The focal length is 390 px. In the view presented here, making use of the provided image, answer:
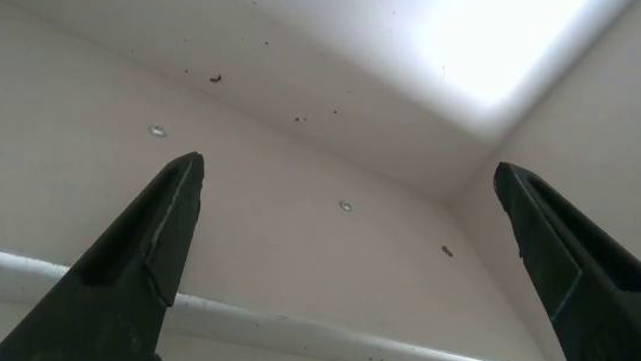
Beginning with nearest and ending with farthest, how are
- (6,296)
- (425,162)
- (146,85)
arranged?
1. (6,296)
2. (146,85)
3. (425,162)

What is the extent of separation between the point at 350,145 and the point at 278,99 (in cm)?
5.4

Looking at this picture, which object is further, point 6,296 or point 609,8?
point 609,8

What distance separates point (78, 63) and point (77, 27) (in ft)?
0.091

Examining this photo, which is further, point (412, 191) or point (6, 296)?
point (412, 191)

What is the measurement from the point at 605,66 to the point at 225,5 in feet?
0.678

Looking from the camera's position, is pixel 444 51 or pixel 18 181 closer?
pixel 18 181

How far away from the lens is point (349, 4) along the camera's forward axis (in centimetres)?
19.8

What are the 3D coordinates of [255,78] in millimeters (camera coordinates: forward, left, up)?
(207, 35, 55)

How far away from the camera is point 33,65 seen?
14.3cm

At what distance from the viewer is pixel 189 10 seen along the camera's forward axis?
0.603ft

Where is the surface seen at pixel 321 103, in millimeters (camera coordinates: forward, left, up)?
(223, 0, 44)

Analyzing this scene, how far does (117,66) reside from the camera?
0.175m

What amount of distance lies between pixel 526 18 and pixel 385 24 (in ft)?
0.276

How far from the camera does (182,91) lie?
19.3 centimetres

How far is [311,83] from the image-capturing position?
216 mm

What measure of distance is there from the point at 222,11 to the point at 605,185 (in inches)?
8.27

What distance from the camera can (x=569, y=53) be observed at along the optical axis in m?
0.229

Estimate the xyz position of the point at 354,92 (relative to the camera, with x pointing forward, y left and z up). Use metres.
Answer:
(0.223, -0.019, 0.051)

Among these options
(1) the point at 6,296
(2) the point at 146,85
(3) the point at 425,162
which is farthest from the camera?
(3) the point at 425,162

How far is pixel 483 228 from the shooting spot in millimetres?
245

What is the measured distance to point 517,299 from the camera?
0.212m

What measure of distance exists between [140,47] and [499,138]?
0.220m
